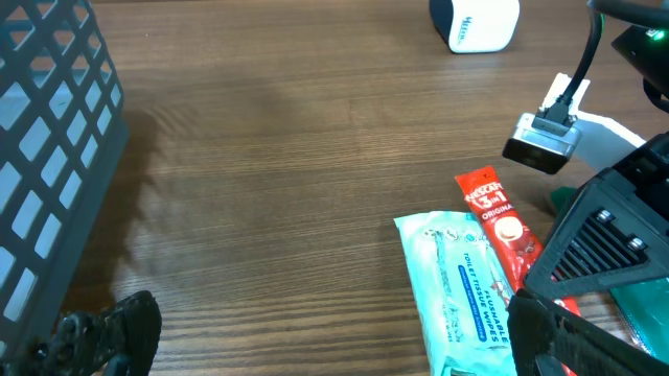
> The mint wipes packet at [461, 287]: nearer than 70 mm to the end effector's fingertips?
no
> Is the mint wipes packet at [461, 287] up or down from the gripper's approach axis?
down
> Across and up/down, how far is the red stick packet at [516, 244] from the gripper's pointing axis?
right by 121 mm, down by 59 mm
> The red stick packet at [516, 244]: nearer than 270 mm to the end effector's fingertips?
yes
